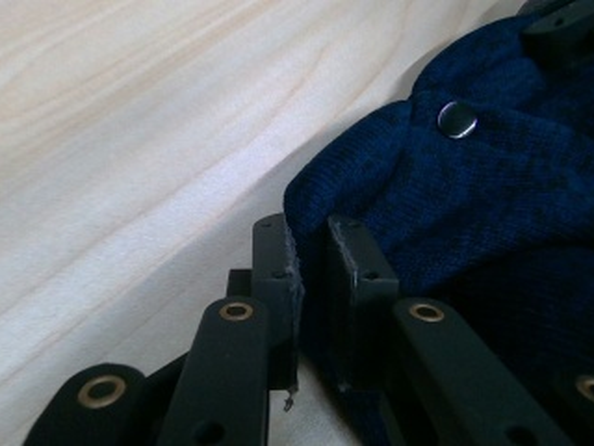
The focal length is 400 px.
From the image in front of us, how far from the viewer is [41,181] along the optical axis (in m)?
0.11

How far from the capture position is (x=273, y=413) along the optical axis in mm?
107

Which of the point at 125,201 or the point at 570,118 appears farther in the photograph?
the point at 570,118

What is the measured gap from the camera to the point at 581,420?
54mm

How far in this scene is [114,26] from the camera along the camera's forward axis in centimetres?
13.4

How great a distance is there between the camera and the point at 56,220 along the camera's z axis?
10.8 centimetres

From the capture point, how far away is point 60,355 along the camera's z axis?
98 mm

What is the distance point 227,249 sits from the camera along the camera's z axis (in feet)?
0.39

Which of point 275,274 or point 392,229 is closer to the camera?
point 275,274

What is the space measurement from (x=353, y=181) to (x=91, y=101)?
8.6 cm

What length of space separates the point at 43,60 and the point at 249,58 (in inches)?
2.66

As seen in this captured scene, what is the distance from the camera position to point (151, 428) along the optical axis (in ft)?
0.19

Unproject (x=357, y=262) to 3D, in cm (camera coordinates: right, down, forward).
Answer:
(1.2, 0.8, 8.0)

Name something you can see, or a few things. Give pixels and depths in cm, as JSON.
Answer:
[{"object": "blue knit", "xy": [528, 214], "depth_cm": 9.7}, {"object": "silver snap button", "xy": [457, 118], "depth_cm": 11.8}]

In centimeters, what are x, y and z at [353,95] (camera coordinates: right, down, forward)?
(2.1, -4.7, 15.1)

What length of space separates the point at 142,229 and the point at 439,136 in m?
0.09

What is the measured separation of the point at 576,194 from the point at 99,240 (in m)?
0.12

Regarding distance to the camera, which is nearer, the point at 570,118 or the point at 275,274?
the point at 275,274
